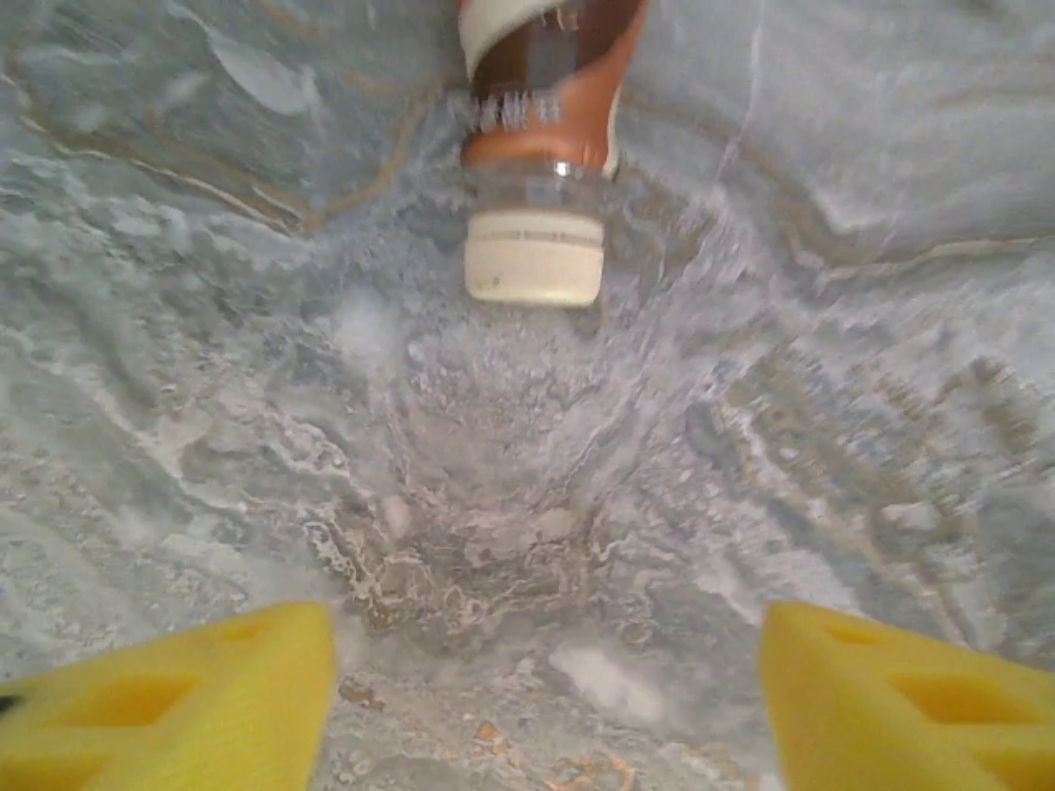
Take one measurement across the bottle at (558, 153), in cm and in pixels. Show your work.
Real size ≈ 3.6 cm
Edge pixels: (462, 153), (617, 153)
Apparent size = 617 - 462 = 155 px
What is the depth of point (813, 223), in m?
0.18
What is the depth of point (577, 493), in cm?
16.9
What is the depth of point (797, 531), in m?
0.18
